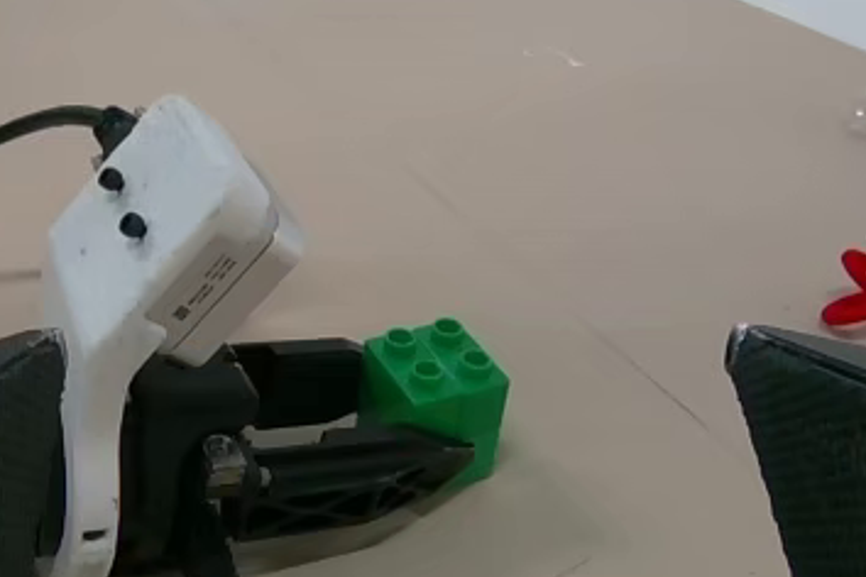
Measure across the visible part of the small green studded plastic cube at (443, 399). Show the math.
True size ≈ 3.8 cm
Opposite edges: (364, 393), (505, 405)
Size in the image = √((505 − 364)² + (405 − 393)²) = 142 px
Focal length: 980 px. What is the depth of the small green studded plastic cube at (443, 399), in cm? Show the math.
Depth = focal length × true size ÷ size in the image = 980 × 3.8 ÷ 142 = 26.2 cm
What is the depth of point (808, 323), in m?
0.355
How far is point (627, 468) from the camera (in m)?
0.288
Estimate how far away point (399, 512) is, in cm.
27.0
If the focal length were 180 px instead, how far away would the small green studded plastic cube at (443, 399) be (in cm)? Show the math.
Depth = focal length × true size ÷ size in the image = 180 × 3.8 ÷ 142 = 4.8 cm
